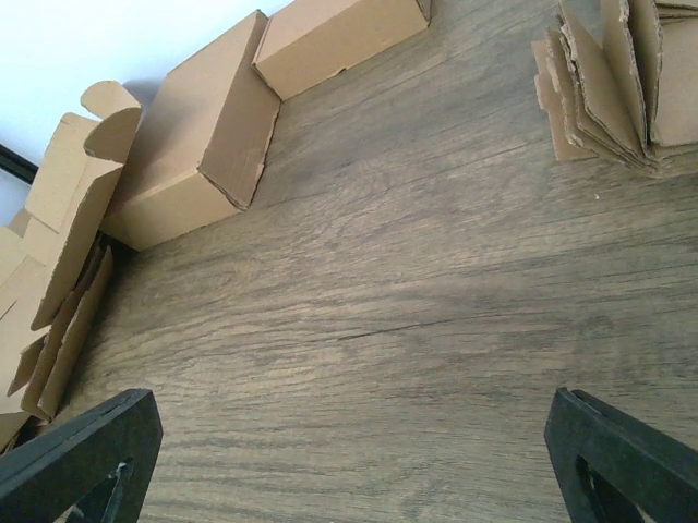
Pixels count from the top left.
Which way, left or right, is the correct direction to pan the camera to centre the cardboard at pixel <677, 106>?
=> right
Where should a robot be, right or left of the cardboard at pixel <677, 106>, to pull it away from the side edge of the picture it's nearest?
=> left
